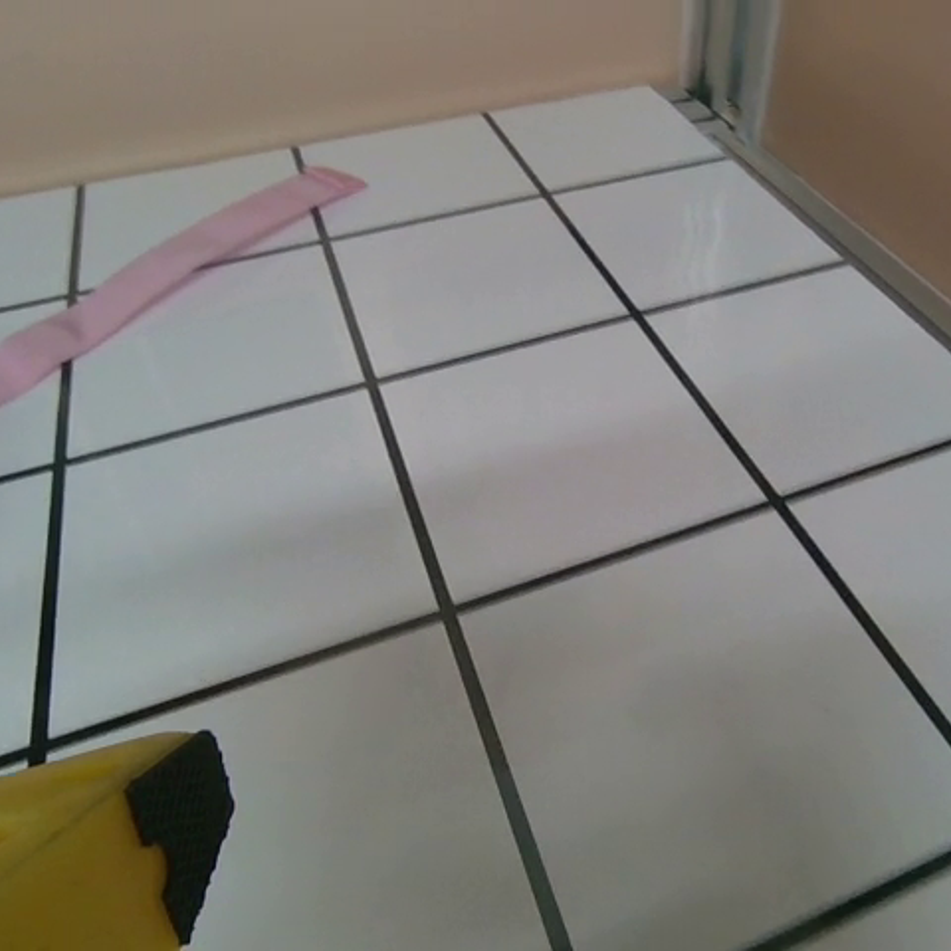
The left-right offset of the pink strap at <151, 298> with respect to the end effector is 17.1 centimeters left.
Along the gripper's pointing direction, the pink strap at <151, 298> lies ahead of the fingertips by 23.3 centimeters.
